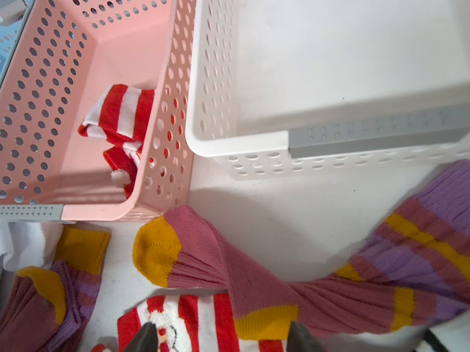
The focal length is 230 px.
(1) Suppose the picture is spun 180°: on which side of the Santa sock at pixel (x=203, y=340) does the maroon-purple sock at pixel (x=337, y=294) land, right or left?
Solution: left
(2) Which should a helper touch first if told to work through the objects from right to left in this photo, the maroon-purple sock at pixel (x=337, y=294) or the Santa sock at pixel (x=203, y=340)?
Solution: the maroon-purple sock
